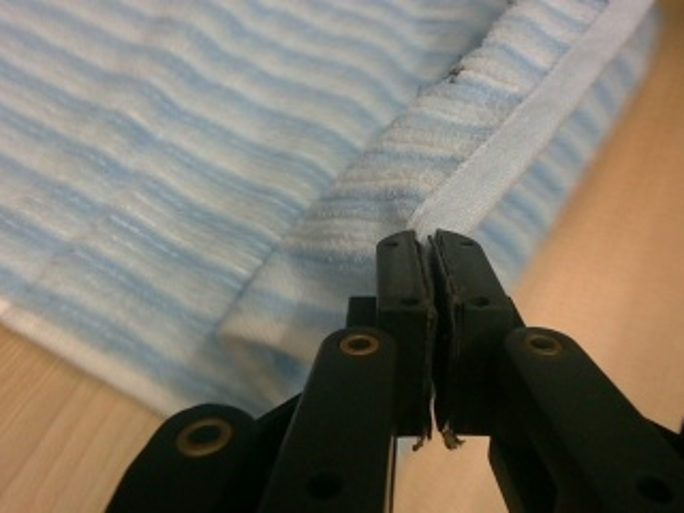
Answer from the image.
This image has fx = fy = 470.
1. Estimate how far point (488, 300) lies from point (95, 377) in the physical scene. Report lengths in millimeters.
153
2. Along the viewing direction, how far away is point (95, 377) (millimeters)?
175
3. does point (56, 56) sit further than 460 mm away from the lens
No
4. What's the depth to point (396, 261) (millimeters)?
98
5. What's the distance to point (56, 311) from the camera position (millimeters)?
184
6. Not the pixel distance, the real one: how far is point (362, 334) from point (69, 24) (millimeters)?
252
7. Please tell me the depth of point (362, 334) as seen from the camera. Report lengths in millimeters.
77
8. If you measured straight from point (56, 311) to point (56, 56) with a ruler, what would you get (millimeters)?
131
